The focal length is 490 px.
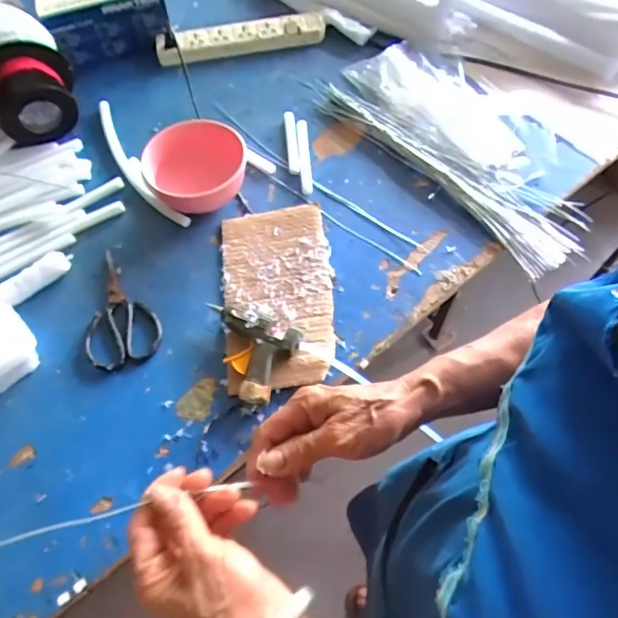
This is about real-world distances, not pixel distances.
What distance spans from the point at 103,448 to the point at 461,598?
1.633ft

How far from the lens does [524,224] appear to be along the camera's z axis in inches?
27.53

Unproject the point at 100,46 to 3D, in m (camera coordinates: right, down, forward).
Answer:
(-0.377, -0.475, 0.894)

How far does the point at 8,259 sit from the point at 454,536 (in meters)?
0.70

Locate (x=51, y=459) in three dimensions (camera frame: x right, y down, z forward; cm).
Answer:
(-30.3, 17.7, 58.1)

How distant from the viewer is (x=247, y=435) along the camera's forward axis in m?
0.59

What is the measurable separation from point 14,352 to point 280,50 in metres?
0.70

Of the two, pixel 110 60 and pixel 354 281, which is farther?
pixel 110 60

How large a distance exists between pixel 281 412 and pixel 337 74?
0.75 metres

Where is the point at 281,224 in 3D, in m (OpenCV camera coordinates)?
(-0.040, -0.123, 0.721)

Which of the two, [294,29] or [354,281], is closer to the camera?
[354,281]

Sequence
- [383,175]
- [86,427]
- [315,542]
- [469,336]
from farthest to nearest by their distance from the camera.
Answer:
[469,336]
[315,542]
[383,175]
[86,427]

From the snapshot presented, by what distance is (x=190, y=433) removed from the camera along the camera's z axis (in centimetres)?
59.1

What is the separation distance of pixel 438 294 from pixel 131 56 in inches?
28.66

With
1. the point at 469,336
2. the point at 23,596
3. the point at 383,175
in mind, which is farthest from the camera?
the point at 469,336

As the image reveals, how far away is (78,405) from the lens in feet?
2.01

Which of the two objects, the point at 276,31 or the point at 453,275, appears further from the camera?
the point at 276,31

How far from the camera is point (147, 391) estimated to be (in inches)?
24.31

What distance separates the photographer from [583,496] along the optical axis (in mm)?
178

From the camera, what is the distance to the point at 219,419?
59.4 cm

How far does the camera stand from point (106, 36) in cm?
88.5

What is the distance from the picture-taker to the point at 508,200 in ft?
2.40

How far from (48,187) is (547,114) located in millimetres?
796
